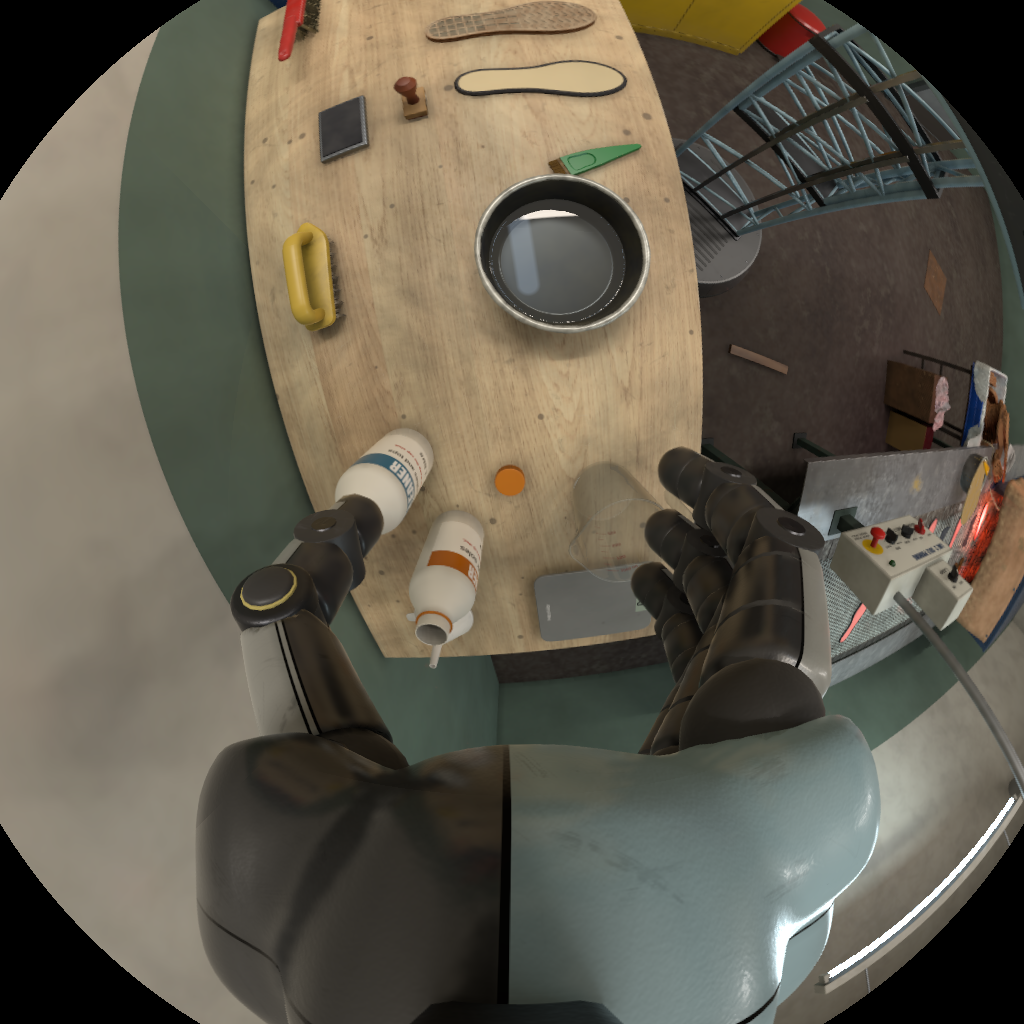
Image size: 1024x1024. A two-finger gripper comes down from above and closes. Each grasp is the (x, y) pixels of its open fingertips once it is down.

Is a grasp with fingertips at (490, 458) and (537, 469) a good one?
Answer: No

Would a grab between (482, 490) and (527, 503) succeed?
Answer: No

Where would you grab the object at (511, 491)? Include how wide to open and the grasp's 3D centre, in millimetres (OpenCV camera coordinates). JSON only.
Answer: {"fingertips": [[488, 477], [532, 478]], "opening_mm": 65, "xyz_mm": [-2, -50, 529]}

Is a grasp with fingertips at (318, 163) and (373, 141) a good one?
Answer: No

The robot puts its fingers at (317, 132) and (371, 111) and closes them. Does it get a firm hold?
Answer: Yes

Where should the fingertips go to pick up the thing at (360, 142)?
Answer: [[317, 130], [371, 114]]

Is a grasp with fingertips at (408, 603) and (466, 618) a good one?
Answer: Yes

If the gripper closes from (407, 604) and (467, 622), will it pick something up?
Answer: Yes

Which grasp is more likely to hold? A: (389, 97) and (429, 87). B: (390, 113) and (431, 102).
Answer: A

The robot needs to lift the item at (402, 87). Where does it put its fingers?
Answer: [[391, 97], [428, 88]]

